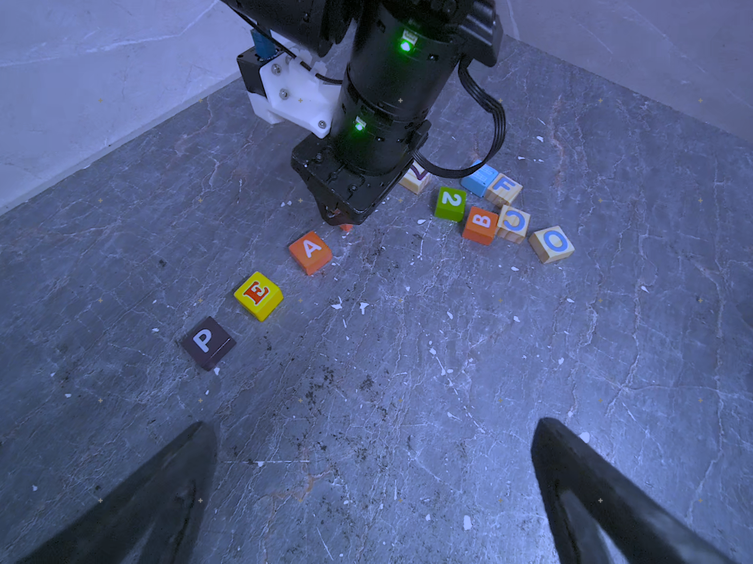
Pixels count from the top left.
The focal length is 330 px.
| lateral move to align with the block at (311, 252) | left by 6.0 cm |
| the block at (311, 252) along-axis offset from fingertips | 22.1 cm |
